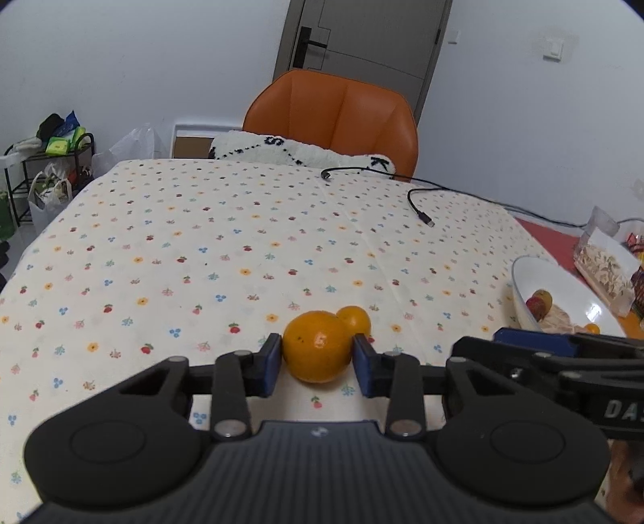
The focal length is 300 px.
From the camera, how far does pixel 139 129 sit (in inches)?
44.60

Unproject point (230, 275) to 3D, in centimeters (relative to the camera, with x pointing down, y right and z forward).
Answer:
(0.5, -6.6, 21.5)

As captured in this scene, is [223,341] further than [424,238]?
No

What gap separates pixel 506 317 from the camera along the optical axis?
246 mm

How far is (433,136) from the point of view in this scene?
4.760 ft

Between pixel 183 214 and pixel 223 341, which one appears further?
pixel 183 214

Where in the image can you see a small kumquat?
(354, 319)

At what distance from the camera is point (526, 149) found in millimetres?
886

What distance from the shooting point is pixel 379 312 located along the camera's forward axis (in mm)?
218

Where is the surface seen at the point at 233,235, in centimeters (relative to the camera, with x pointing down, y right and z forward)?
(-3.0, -7.6, 25.7)

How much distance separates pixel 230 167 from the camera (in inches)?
15.17

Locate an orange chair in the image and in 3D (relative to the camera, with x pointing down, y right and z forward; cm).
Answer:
(334, 117), at (-43.0, 4.4, 77.3)

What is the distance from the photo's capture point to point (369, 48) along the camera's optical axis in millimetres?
1269

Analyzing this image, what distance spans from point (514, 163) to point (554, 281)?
0.941 m

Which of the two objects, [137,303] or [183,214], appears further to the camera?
[183,214]

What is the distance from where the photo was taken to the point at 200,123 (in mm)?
1366

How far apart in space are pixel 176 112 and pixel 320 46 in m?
0.823

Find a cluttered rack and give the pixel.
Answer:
(48,161)

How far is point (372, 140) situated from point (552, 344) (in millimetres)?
751

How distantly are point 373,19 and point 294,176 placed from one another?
1451 millimetres
